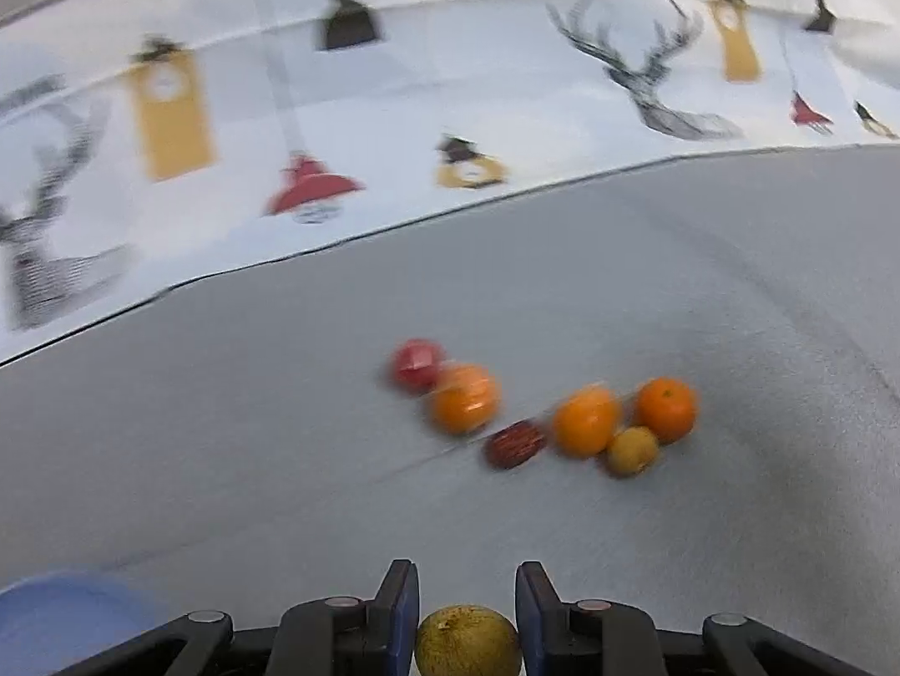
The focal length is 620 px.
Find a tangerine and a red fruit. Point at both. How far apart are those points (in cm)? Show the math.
Tangerine: at (666, 409), depth ≈ 34.0 cm
Red fruit: at (416, 363), depth ≈ 35.6 cm
Difference in the image plane ≈ 14.5 cm
Depth difference = 35.6 - 34.0 = 1.6 cm
Total distance = √(difference in the image plane² + depth difference²) = √(14.5² + 1.6²) = 14.6 cm
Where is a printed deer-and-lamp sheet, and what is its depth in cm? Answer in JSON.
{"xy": [322, 111], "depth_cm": 48.0}
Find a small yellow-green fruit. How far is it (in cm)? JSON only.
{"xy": [468, 656], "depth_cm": 12.0}
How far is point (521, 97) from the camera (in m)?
0.534
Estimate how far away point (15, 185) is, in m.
0.397
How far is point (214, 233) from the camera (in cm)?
45.4
